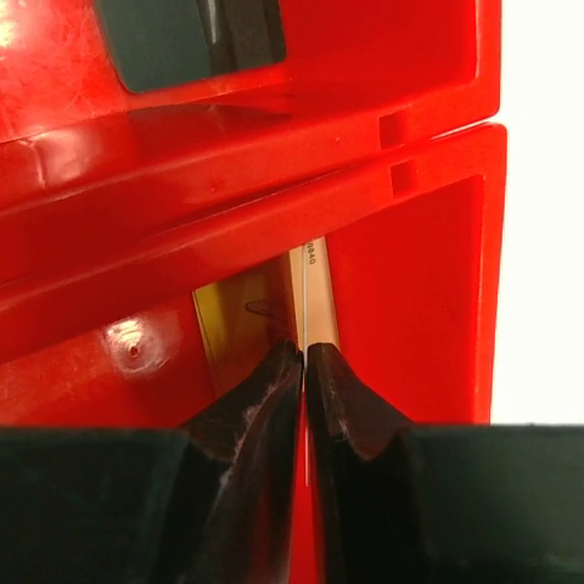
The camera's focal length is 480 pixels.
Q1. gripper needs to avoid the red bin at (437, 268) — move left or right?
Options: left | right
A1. left

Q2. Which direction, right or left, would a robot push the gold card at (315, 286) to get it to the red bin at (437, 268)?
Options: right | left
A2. right

